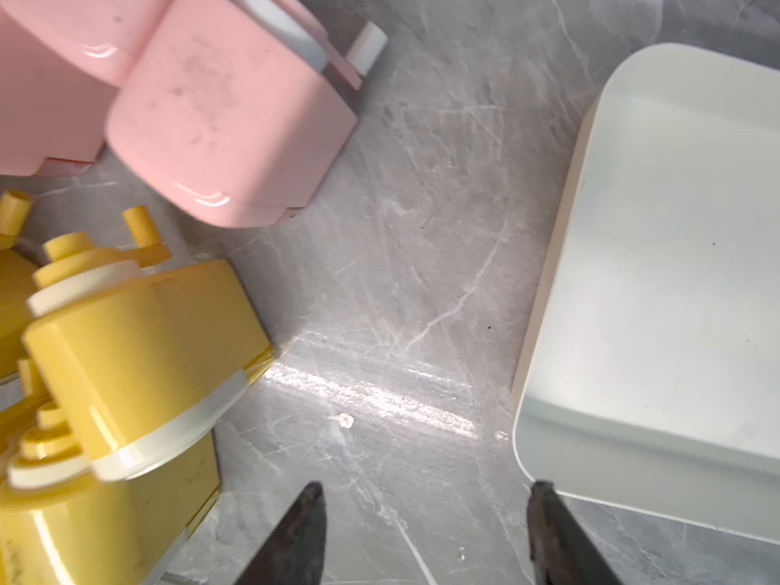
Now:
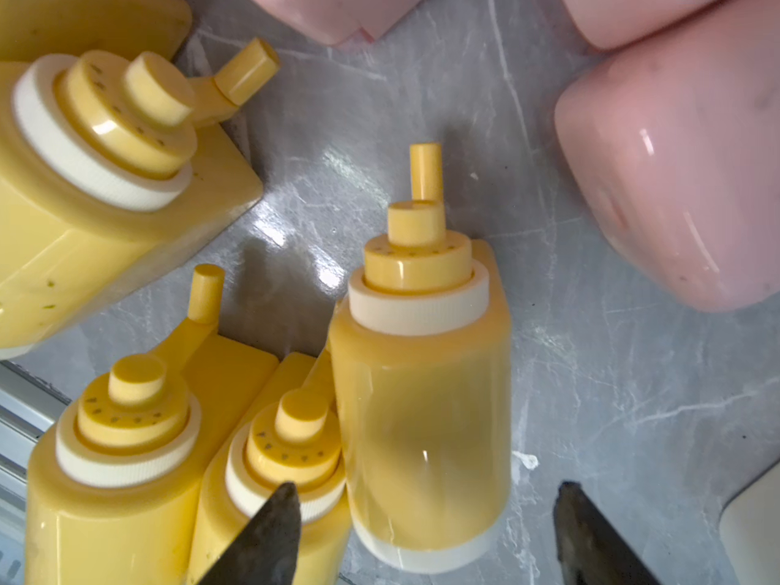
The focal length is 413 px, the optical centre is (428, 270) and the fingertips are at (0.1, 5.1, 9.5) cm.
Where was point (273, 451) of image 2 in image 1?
[33, 438]
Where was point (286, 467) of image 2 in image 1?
[43, 444]
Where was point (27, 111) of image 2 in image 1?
out of view
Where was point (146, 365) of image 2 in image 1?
out of view
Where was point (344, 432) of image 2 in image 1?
[60, 397]
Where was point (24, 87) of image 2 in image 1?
out of view
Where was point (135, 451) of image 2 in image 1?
out of view
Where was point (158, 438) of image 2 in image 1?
out of view
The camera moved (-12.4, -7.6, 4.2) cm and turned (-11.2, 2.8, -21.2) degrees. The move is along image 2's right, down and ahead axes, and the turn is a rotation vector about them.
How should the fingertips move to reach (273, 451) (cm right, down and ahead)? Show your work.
In image 1: (33, 438)
Lens distortion: small
Without the rotation = (33, 438) rotated by (11.2, -2.8, 21.2) degrees = (-17, 200)
Parallax in x = -17 - 273 = -290 px
Pixels from centre = -17 - 428 = -445 px
Depth = (focal length · move right - pixels from centre · move ahead) / parallax = (413 · (-12.4) - (-445) · 4.2) / (-290) = (-5121.2 - (-1869)) / (-290) = -3252.2 / (-290) = 11.2 cm
Right of the camera ≈ -4.2 cm
Down from the camera ≈ 4.6 cm
From the fingertips = (right, down, depth) - fingertips = (-4.2, 4.6, 11.2) - (0.1, 5.1, 9.5) = (-4.3, -0.5, 1.7) cm
Would the fingertips close on that exact spot? no
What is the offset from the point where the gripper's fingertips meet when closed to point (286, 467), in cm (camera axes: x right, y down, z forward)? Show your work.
In image 1: (43, 444)
Lens distortion: small
Without the rotation = (43, 444) rotated by (11.2, -2.8, 21.2) degrees = (-8, 209)
Parallax in x = -8 - 286 = -294 px
Pixels from centre = -8 - 428 = -436 px
Depth = (focal length · move right - pixels from centre · move ahead) / parallax = (413 · (-12.4) - (-436) · 4.2) / (-294) = (-5121.2 - (-1831.2)) / (-294) = -3290 / (-294) = 11.2 cm
Right of the camera ≈ -3.8 cm
Down from the camera ≈ 5.0 cm
From the fingertips = (right, down, depth) - fingertips = (-3.8, 5.0, 11.2) - (0.1, 5.1, 9.5) = (-3.9, -0.1, 1.7) cm
Would the fingertips close on that exact spot? no
